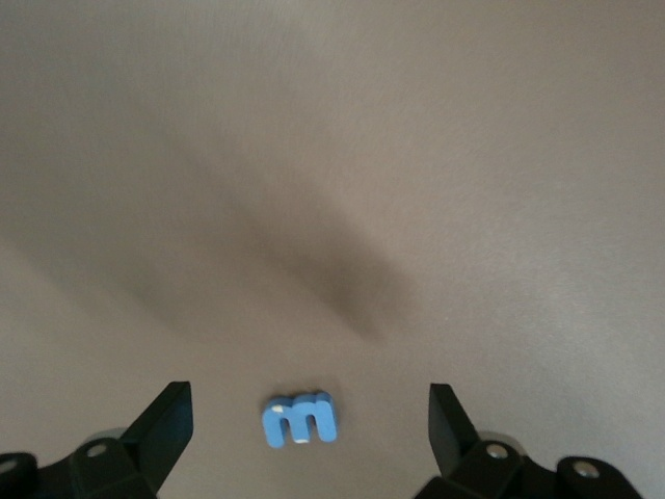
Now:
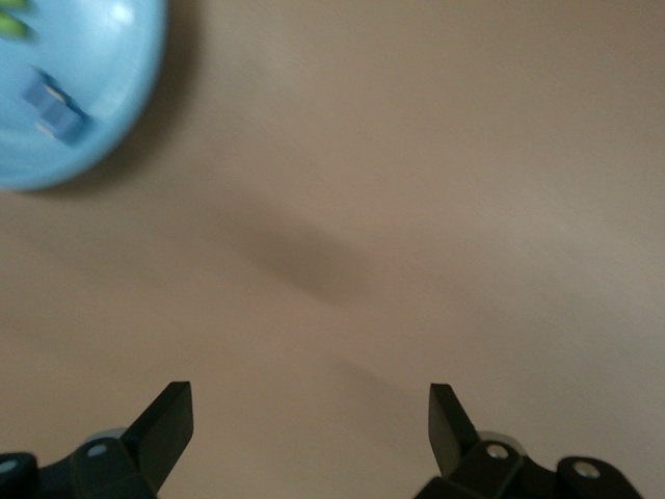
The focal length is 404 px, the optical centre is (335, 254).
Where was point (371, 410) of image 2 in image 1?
[290, 175]
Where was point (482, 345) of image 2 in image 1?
[465, 113]
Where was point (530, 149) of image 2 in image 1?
out of view
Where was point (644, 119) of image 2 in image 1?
out of view
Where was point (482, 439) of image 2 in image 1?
on the gripper
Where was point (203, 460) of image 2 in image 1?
[35, 199]
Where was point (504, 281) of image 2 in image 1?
[521, 20]
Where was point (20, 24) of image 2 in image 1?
out of view
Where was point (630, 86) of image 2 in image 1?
out of view
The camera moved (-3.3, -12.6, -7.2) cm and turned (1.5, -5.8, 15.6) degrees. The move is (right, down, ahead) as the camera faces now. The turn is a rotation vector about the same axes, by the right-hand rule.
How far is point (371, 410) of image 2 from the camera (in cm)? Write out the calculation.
Same point in image 1: (290, 175)
Lens distortion: small
With the camera's turn undone = (290, 175) rotated by (-1.5, 5.8, -15.6) degrees = (313, 196)
Shift in y = 196 - 410 = -214 px
Pixels from centre = 196 - 254 = -58 px
Depth = (focal length × move down - pixels from centre × move ahead) / shift = (404 × (-12.6) - (-58) × (-7.2)) / (-214) = (-5090.4 - 417.6) / (-214) = -5508 / (-214) = 25.7 cm
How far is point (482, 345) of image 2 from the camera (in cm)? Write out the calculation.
Same point in image 1: (465, 113)
Lens distortion: small
With the camera's turn undone = (465, 113) rotated by (-1.5, 5.8, -15.6) degrees = (467, 84)
Shift in y = 84 - 345 = -261 px
Pixels from centre = 84 - 254 = -170 px
Depth = (focal length × move down - pixels from centre × move ahead) / shift = (404 × (-12.6) - (-170) × (-7.2)) / (-261) = (-5090.4 - 1224) / (-261) = -6314.4 / (-261) = 24.2 cm
